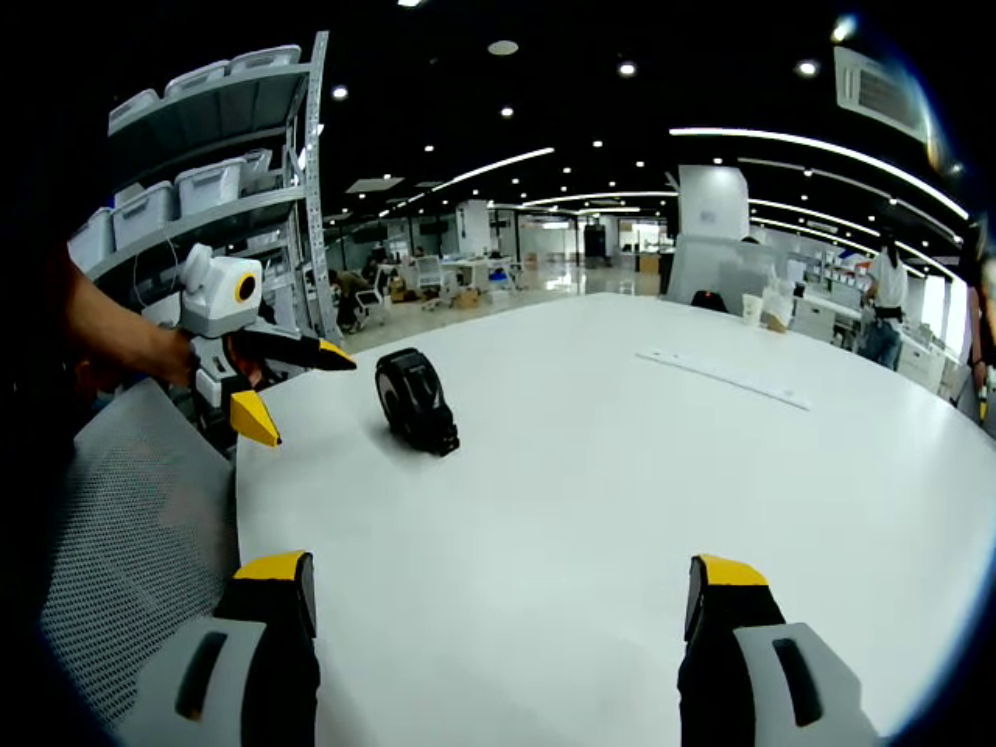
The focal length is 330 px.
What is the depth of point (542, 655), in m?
0.126
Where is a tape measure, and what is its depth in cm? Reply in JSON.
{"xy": [417, 399], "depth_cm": 28.7}
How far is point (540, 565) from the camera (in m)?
0.181
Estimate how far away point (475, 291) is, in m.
4.442
